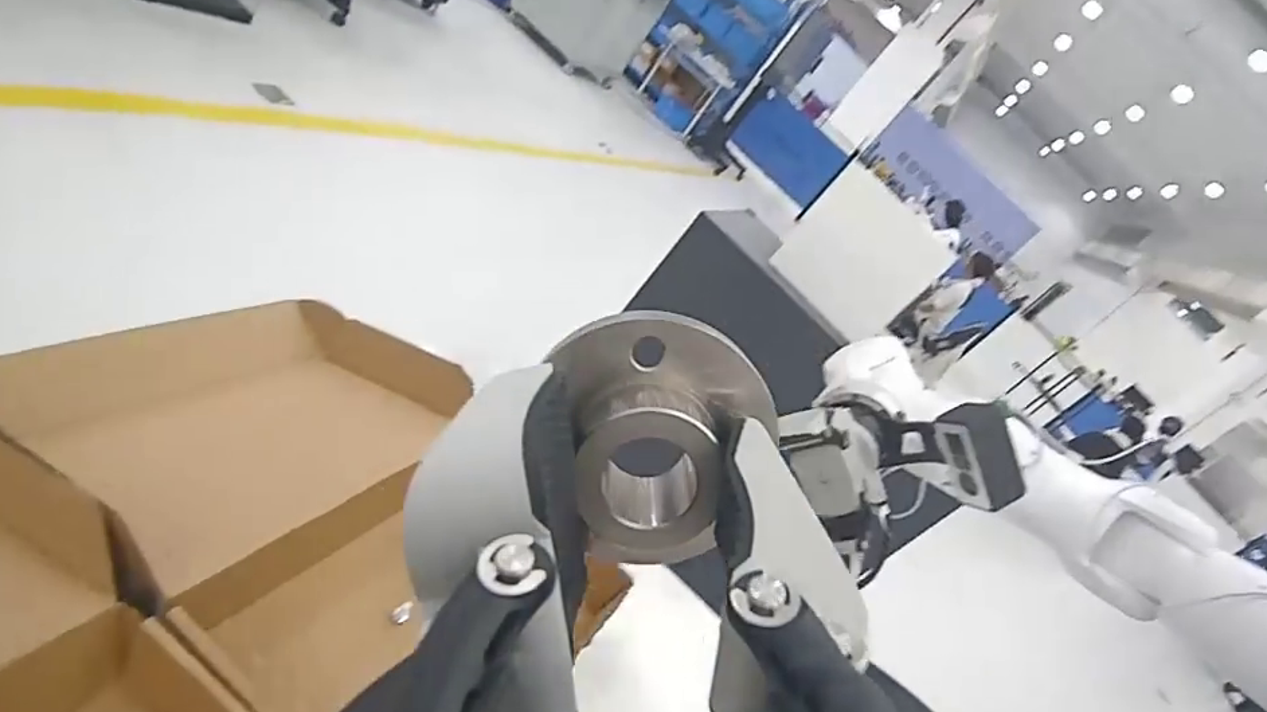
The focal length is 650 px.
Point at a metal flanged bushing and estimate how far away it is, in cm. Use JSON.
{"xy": [657, 391], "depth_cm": 12.9}
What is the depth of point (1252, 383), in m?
6.23
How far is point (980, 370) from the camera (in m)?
5.50
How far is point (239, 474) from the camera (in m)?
0.48
